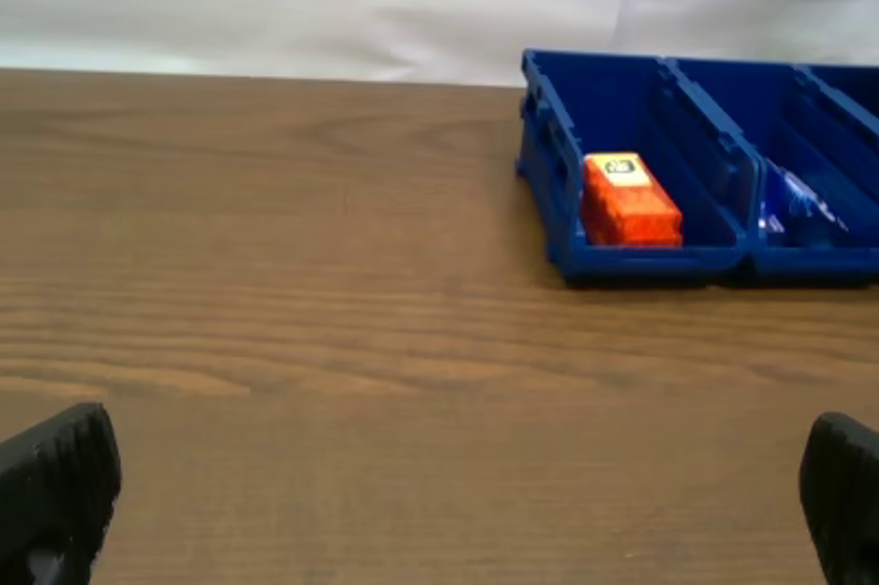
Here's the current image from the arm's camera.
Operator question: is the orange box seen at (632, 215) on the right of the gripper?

Yes.

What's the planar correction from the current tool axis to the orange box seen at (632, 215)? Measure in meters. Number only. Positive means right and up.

0.084, -0.110

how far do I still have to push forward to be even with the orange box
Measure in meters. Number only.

0.275

